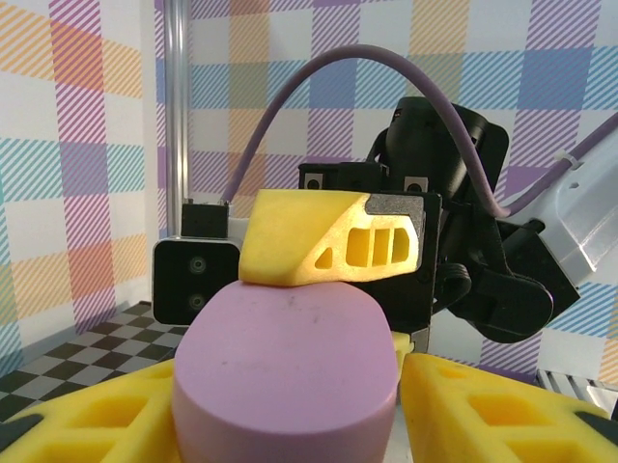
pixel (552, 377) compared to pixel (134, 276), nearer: Pixel (552, 377).
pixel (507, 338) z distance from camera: 230 mm.
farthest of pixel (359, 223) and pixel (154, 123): Pixel (154, 123).
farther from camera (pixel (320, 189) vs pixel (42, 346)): Pixel (42, 346).
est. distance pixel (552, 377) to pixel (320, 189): 649 mm.
